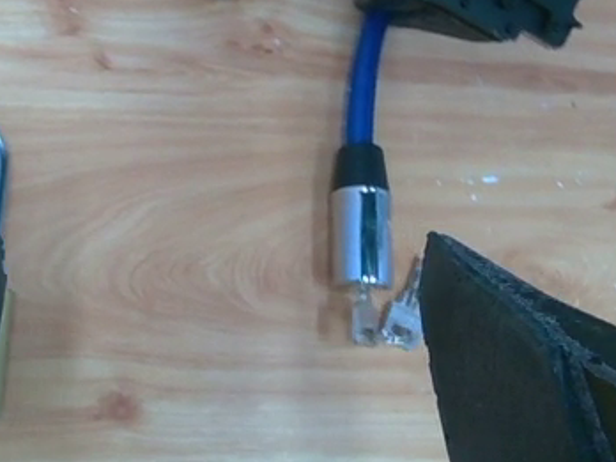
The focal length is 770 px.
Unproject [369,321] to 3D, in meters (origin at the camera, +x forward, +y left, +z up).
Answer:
(0.327, -0.024, -0.037)

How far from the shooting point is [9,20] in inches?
11.93

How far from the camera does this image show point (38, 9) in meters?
0.309

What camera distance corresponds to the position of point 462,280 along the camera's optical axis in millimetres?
128

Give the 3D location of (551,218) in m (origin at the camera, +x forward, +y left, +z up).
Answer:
(0.377, -0.113, 0.007)

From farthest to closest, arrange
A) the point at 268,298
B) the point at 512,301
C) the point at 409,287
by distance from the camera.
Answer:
1. the point at 409,287
2. the point at 268,298
3. the point at 512,301

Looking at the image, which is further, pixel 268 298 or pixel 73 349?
pixel 268 298

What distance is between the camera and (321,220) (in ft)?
1.096

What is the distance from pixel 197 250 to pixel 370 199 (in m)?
0.073

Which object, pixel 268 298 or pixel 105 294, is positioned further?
pixel 268 298

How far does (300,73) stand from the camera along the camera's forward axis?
346 mm

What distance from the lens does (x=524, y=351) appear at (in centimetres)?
10.5

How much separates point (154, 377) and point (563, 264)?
197mm

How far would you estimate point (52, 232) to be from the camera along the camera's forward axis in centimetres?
29.2

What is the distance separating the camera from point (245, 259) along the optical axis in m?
0.318

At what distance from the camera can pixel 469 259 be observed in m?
0.132

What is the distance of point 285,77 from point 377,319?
114mm

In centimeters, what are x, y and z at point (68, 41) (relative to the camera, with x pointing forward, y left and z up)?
(31.0, 10.2, 8.0)

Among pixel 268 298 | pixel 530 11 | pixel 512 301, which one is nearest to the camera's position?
pixel 512 301

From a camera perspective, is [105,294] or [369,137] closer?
[105,294]

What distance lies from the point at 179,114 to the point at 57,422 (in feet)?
0.436

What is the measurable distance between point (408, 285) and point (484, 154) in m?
0.078

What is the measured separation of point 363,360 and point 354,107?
107mm
